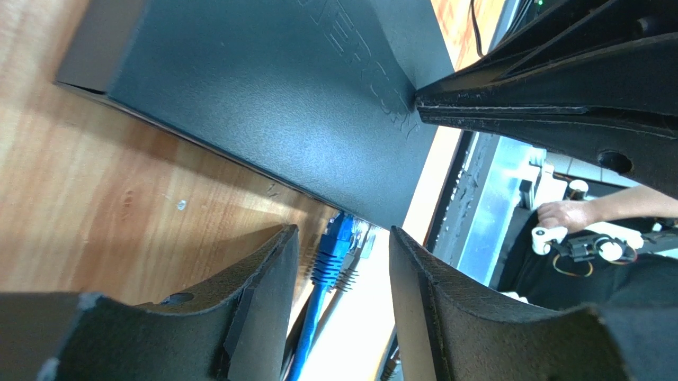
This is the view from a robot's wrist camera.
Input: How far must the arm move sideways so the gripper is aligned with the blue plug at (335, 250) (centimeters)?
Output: About 0.4 centimetres left.
